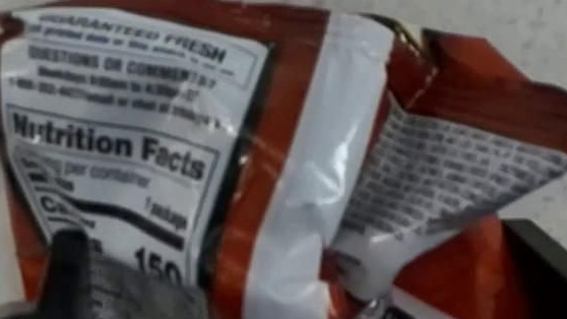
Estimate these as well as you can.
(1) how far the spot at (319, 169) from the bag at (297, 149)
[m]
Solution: About 0.005m.
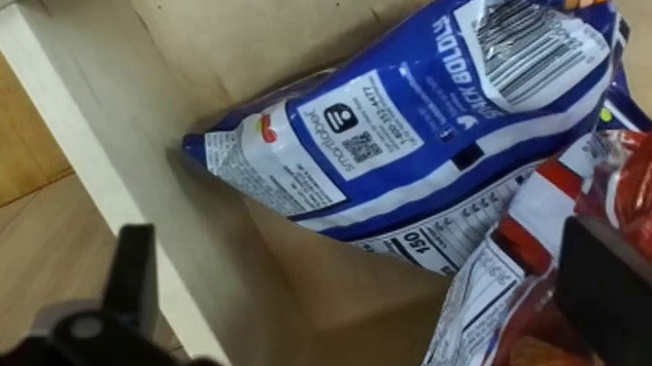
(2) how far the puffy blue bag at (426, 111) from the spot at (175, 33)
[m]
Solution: About 0.118m.
